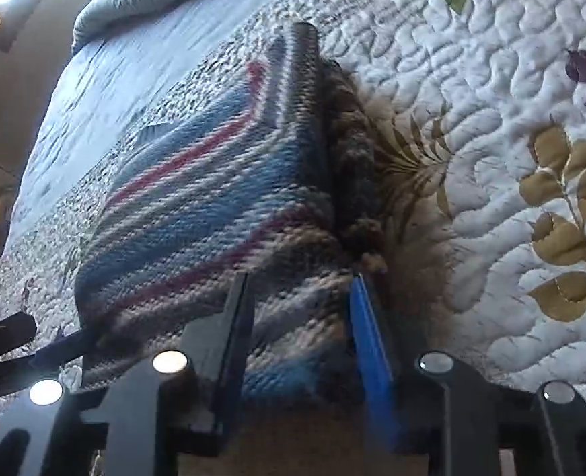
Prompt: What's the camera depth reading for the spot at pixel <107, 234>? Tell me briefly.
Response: Maybe 264 millimeters.

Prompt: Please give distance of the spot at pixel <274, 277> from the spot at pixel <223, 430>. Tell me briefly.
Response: About 90 millimeters apart.

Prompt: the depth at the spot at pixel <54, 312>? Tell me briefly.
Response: Somewhere near 497 millimeters.

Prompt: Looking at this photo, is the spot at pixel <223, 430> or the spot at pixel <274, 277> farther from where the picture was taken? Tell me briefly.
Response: The spot at pixel <274, 277> is farther.

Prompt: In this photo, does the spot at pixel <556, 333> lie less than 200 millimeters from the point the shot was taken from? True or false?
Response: true

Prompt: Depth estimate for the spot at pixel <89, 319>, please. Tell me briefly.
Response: The depth is 255 millimeters.

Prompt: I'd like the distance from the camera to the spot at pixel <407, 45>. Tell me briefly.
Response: Close to 243 millimeters.

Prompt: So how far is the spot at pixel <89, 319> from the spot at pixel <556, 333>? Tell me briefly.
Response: 267 millimeters or so.

